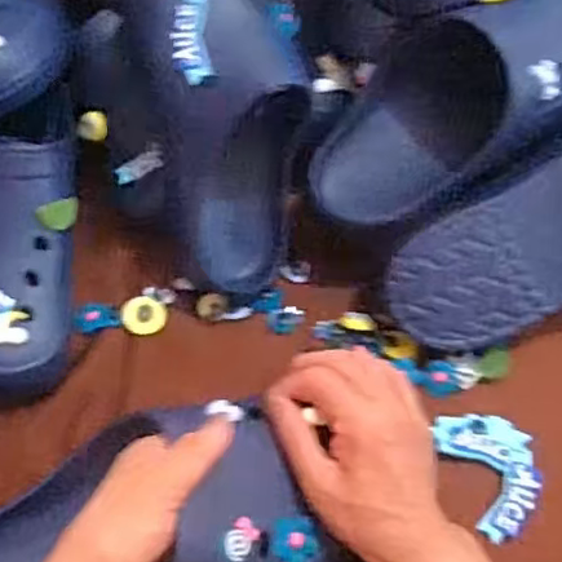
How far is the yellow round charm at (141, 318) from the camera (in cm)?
57.4
